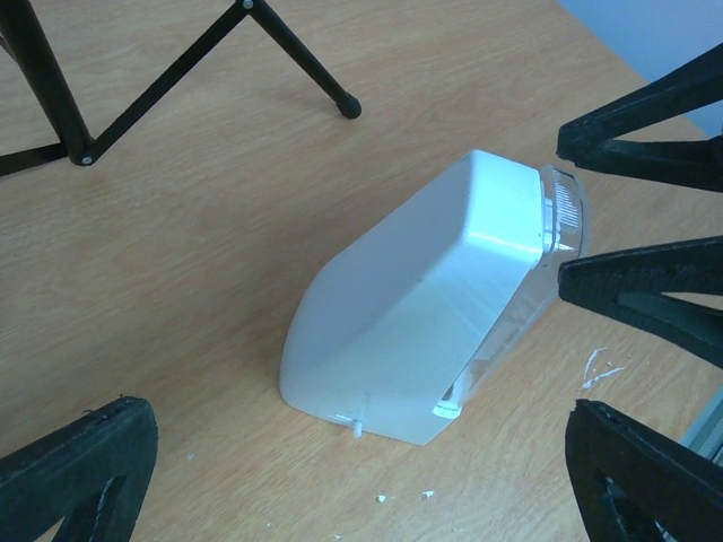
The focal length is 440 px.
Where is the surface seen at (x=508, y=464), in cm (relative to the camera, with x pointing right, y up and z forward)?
(10.3, -13.5, 30.0)

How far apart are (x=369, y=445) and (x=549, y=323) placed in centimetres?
17.9

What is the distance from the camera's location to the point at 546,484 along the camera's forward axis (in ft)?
0.983

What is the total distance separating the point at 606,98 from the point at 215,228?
47.2 centimetres

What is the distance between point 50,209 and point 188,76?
0.166 metres

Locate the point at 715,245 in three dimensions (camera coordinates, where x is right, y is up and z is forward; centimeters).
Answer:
(8.8, 0.5, 10.7)

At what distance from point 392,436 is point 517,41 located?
48.4 centimetres

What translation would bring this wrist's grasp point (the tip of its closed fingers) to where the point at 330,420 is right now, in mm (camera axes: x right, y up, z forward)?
(-18, -64, 187)

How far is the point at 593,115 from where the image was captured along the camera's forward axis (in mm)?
158

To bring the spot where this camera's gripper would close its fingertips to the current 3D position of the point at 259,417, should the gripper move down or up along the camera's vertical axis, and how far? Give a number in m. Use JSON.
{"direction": "down", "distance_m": 0.061}

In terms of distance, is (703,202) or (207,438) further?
(703,202)

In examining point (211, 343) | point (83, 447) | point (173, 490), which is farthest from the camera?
point (211, 343)

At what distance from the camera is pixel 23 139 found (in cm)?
32.8

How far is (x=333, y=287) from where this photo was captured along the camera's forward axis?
0.229 meters

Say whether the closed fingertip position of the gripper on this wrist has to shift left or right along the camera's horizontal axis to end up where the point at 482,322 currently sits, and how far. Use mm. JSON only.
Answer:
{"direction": "right", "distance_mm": 45}

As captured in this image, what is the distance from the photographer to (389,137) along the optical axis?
41.1 cm

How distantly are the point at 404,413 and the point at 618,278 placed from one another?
152 mm

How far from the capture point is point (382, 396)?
23.1cm

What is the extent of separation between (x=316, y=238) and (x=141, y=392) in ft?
0.526

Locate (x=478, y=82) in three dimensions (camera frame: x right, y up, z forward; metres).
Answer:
(0.130, 0.200, 0.476)

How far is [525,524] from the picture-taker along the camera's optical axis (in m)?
0.285

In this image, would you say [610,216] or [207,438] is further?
[610,216]

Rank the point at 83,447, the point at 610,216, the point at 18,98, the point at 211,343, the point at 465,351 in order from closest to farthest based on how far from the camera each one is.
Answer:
1. the point at 83,447
2. the point at 465,351
3. the point at 211,343
4. the point at 18,98
5. the point at 610,216

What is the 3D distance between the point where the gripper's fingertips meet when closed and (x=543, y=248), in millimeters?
79

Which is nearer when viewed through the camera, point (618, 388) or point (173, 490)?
point (173, 490)

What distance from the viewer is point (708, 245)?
10.8 cm

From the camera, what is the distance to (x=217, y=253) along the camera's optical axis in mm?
322
